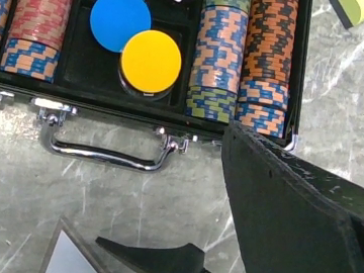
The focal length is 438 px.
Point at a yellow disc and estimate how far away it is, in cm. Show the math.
Location: (151, 61)
Endpoints: (129, 84), (173, 39)
Span in pixels = √((173 - 129)² + (84 - 39)²) = 63 px
Real span ≈ 5.1 cm
Distance = focal length · real span / span in pixels = 438 · 5.1 / 63 = 35.5 cm
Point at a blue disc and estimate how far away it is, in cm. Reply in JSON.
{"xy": [120, 19], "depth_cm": 34.9}
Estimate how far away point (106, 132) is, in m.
0.35
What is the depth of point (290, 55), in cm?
35.5
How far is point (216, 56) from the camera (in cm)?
33.8
